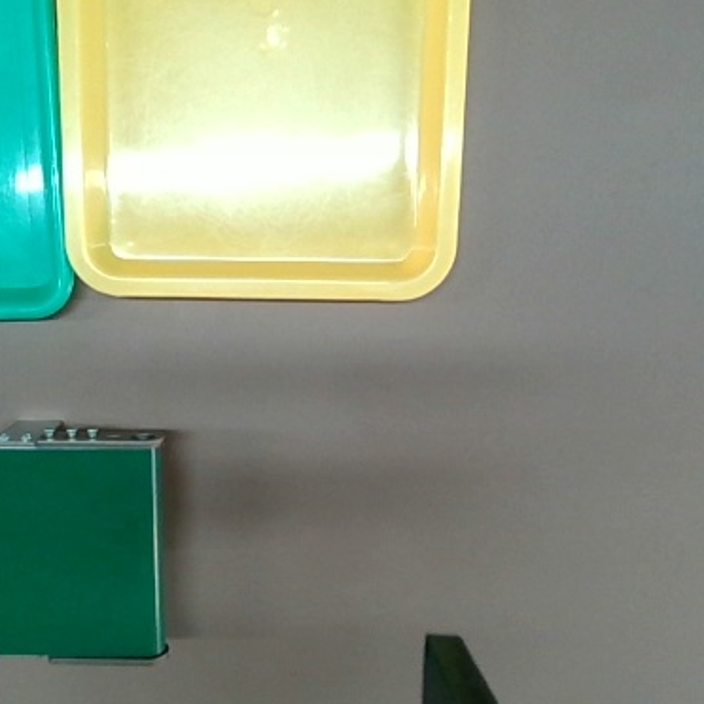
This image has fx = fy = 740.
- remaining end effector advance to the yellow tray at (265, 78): 36 cm
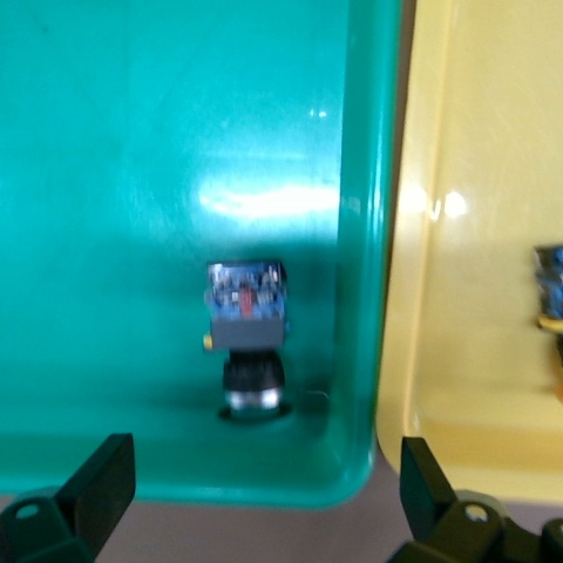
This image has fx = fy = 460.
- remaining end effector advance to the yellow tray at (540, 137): 7 cm
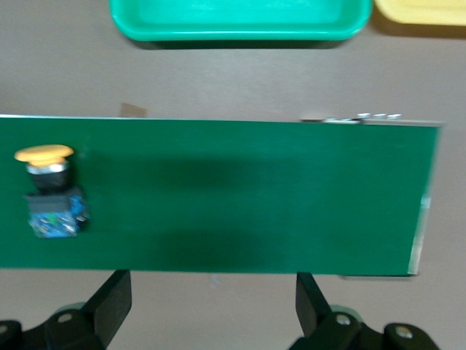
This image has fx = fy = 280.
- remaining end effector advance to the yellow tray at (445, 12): 13 cm
